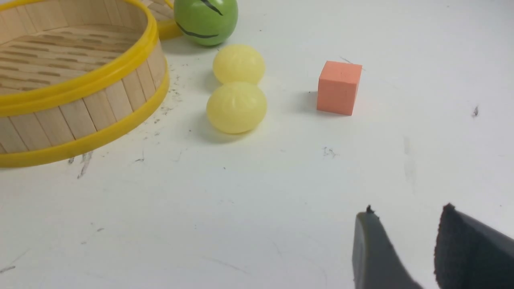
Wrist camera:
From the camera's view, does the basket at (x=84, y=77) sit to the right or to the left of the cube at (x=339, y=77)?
Left.

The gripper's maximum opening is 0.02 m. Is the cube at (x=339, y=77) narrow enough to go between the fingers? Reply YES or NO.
NO.

